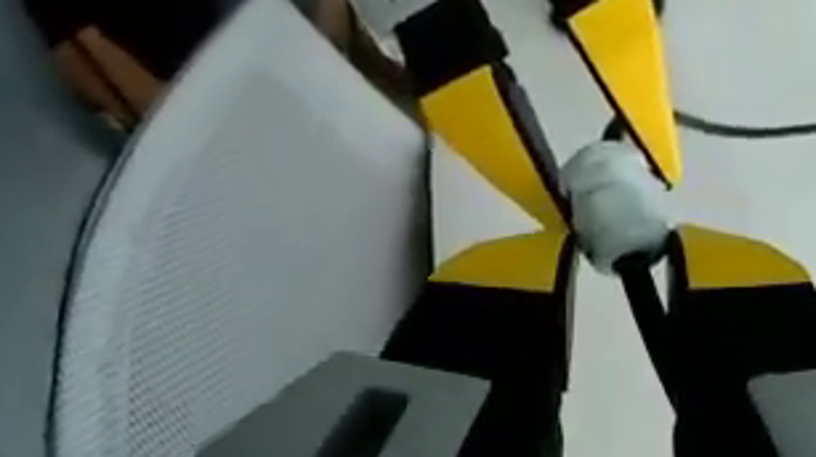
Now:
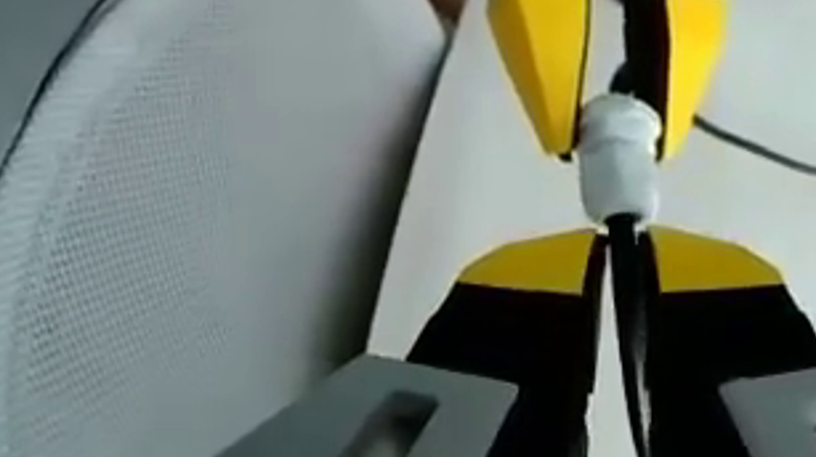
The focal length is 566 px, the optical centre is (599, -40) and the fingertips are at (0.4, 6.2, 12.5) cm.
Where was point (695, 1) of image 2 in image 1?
[599, 14]
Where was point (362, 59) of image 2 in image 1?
[350, 172]
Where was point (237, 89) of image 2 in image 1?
[241, 243]
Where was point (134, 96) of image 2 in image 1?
[150, 287]
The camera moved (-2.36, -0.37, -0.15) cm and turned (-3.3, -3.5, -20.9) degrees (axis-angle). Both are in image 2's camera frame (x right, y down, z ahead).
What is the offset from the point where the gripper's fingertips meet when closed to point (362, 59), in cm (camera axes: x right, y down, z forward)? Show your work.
In image 1: (350, 172)
Lens distortion: too large to triangulate
Estimated depth ≈ 33.3 cm
Right of the camera ≈ -15.0 cm
Down from the camera ≈ 6.3 cm
From the fingertips = (right, down, depth) - fingertips = (-15.0, 6.3, 33.3) - (0.4, 6.2, 12.5) = (-15.4, 0.1, 20.8) cm
Between the fingers? no
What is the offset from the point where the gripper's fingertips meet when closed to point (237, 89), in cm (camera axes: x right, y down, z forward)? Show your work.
In image 1: (241, 243)
Lens distortion: too large to triangulate
Estimated depth ≈ 23.7 cm
Right of the camera ≈ -18.2 cm
Down from the camera ≈ 6.5 cm
From the fingertips = (right, down, depth) - fingertips = (-18.2, 6.5, 23.7) - (0.4, 6.2, 12.5) = (-18.6, 0.3, 11.2) cm
Between the fingers? no
